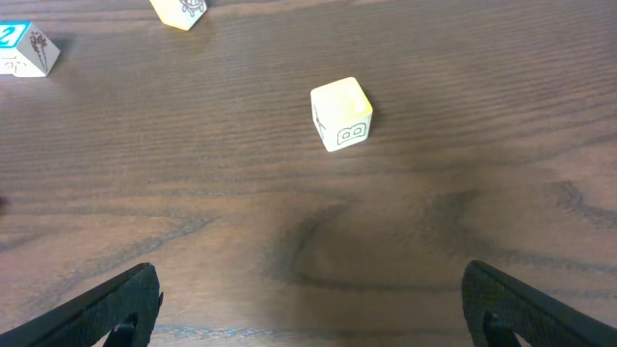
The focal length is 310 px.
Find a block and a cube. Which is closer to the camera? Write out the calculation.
Block: at (339, 101), depth ≈ 18.7 cm
Cube: at (180, 18), depth ≈ 26.2 cm
Compare the depths: 18.7 < 26.2
Answer: block
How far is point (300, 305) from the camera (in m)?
0.168
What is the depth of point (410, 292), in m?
0.167
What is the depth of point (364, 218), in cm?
18.6
